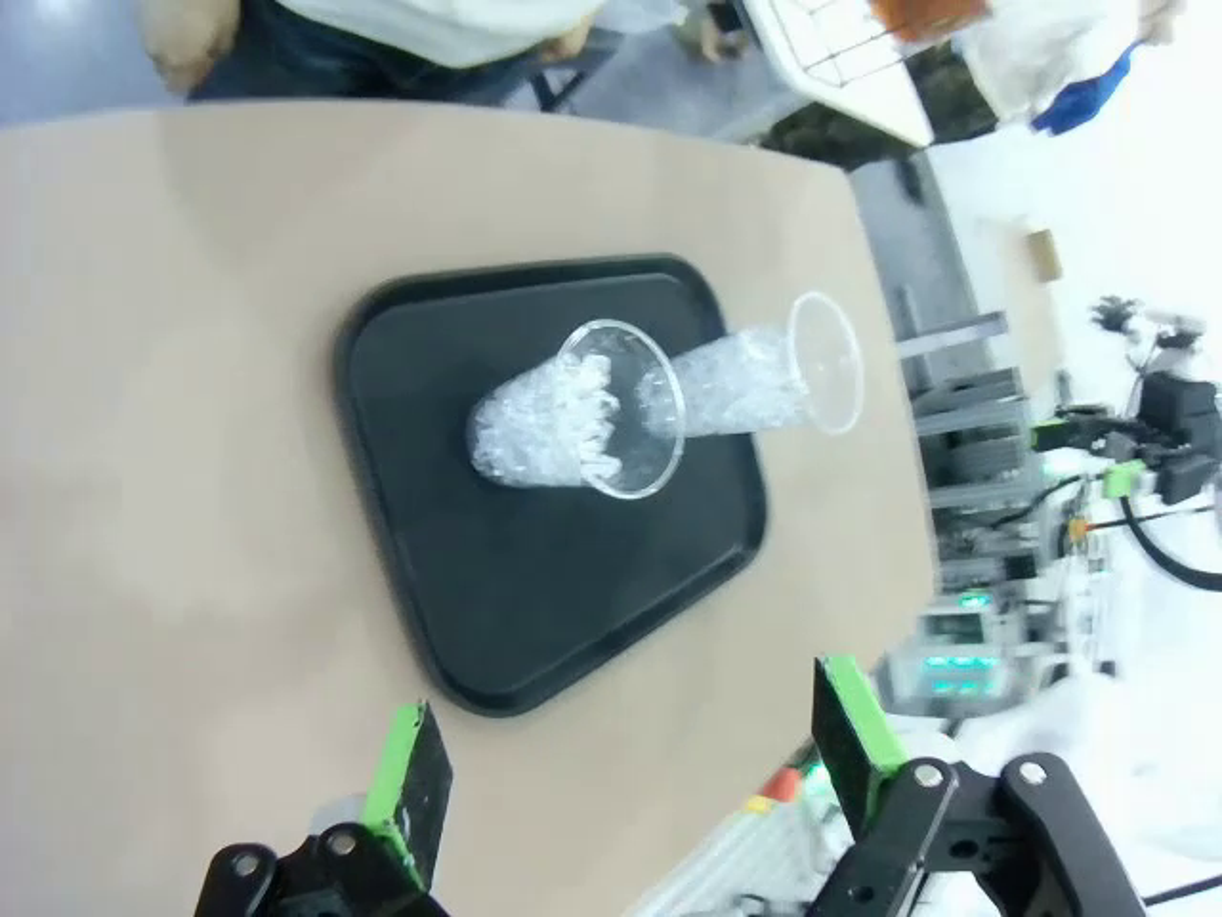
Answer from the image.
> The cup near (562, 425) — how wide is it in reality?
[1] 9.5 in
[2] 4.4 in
2
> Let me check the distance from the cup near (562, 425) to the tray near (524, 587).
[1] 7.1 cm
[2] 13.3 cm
2
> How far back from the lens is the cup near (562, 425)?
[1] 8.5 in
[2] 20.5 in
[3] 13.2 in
3
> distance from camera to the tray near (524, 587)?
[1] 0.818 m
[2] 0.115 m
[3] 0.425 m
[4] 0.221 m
3
